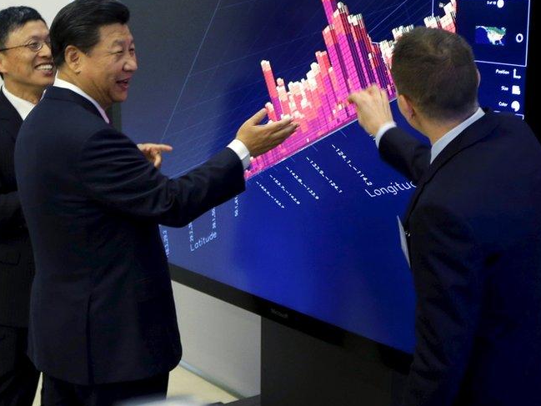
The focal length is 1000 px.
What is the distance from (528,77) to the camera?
7.41ft

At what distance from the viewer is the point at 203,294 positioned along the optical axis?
14.9 ft

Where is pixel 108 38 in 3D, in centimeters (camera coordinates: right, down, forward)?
(-42, -42, 258)

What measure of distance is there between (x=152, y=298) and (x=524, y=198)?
1089mm

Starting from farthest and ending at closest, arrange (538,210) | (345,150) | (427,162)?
(345,150), (427,162), (538,210)

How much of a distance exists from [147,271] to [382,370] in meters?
0.80

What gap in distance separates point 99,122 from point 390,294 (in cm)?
91

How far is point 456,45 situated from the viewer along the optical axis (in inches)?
80.1

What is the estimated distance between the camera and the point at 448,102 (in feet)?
6.68

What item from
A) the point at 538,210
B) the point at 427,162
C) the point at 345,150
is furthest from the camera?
the point at 345,150

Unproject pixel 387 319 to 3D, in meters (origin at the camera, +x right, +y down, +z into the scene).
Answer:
(0.32, 0.32, 2.77)

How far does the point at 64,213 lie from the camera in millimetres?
2533

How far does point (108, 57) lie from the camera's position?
102 inches

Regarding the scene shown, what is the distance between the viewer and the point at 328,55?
2.85 m

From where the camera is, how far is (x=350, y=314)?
2894mm

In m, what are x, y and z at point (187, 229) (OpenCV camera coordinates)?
(-0.30, 0.10, 3.61)

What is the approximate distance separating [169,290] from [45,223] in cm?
38

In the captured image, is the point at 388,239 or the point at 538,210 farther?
the point at 388,239

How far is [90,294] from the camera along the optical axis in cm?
260

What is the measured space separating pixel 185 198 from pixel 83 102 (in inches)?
14.2

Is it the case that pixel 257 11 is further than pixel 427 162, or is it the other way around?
pixel 257 11

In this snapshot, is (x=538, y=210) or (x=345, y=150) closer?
(x=538, y=210)

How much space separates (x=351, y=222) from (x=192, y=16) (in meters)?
1.00
